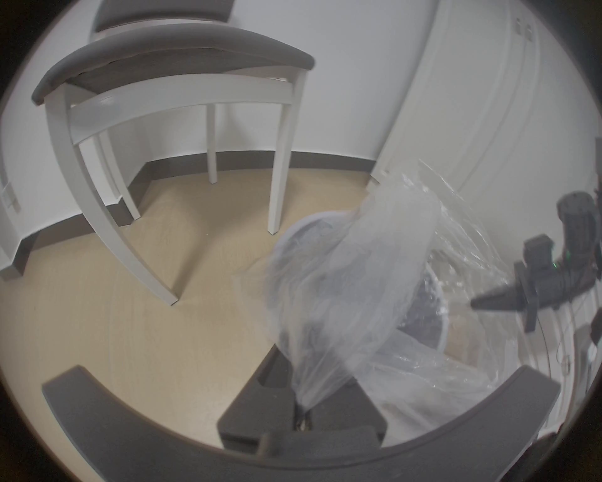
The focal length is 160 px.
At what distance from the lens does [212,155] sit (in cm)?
52.2

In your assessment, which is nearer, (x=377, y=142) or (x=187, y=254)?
(x=187, y=254)

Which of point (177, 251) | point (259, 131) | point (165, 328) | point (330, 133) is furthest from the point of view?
point (330, 133)

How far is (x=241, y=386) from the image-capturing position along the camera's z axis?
0.24m

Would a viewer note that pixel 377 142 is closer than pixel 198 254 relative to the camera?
No

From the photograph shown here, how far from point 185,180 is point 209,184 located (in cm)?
12.3

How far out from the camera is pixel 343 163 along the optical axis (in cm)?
90.9

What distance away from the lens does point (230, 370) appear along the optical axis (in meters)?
0.25

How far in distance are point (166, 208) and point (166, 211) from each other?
16 millimetres

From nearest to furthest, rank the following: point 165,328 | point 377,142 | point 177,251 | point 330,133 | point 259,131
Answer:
point 165,328
point 177,251
point 259,131
point 330,133
point 377,142

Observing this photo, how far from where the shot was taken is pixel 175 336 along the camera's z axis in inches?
10.29

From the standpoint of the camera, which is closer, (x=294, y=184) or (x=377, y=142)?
(x=294, y=184)

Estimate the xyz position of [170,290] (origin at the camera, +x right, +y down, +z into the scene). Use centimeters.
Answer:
(-29.0, 10.8, 29.0)

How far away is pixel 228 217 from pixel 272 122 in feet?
1.53

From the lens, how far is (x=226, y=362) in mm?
263

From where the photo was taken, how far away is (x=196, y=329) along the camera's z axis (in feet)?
0.94

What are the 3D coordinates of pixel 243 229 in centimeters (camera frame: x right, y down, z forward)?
(-18.0, -3.8, 48.6)

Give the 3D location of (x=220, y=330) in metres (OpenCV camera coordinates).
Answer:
(-0.173, 0.190, 0.299)

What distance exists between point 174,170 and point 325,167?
2.558 feet

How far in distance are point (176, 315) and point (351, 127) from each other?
1051 millimetres

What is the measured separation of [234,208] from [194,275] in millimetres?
272

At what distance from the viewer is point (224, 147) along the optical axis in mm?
612

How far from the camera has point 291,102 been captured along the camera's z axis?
0.765 feet
